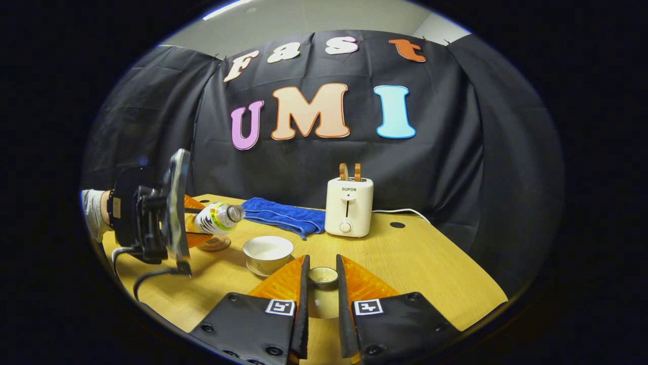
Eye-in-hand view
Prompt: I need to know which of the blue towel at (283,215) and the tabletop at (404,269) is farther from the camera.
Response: Probably the blue towel.

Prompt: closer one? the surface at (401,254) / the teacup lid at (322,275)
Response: The teacup lid at (322,275), by the look of it.

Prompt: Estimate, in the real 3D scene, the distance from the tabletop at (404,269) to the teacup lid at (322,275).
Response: Best guess: 24.0 centimeters.

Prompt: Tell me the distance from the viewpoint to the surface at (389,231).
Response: Approximately 46.9 centimeters.

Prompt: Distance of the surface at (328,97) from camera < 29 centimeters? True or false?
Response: false

